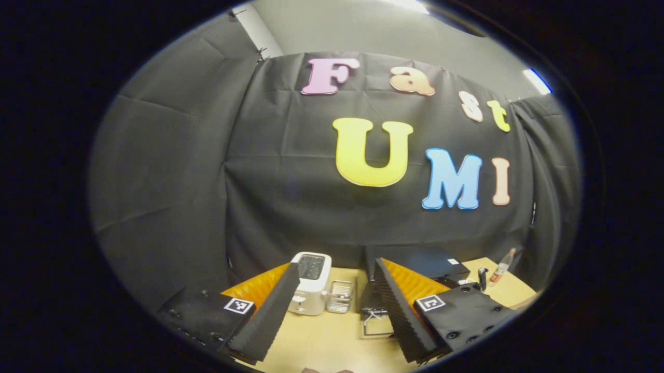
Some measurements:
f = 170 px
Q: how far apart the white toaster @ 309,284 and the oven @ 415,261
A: 0.344 meters
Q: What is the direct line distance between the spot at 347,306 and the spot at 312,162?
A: 0.642 meters
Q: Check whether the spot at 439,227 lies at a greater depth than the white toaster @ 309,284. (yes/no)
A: yes
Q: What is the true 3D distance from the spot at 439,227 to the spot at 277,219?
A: 0.768 meters
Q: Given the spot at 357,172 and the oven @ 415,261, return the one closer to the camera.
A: the oven @ 415,261
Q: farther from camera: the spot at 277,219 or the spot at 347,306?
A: the spot at 277,219
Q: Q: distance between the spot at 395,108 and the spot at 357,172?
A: 0.407 meters
